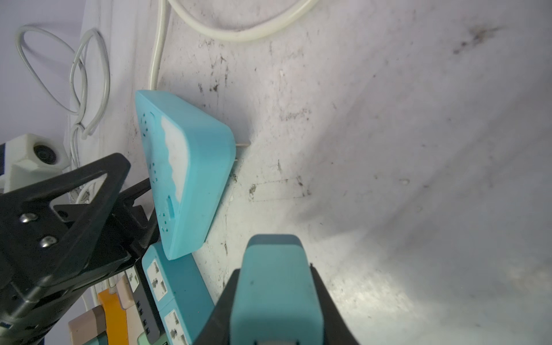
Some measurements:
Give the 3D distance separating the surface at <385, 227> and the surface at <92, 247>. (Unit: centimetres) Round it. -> 19
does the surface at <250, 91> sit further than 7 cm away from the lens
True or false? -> true
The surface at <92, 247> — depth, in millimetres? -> 137
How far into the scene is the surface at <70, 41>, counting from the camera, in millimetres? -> 388
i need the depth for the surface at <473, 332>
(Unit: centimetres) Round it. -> 8
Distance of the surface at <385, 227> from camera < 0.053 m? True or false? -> false
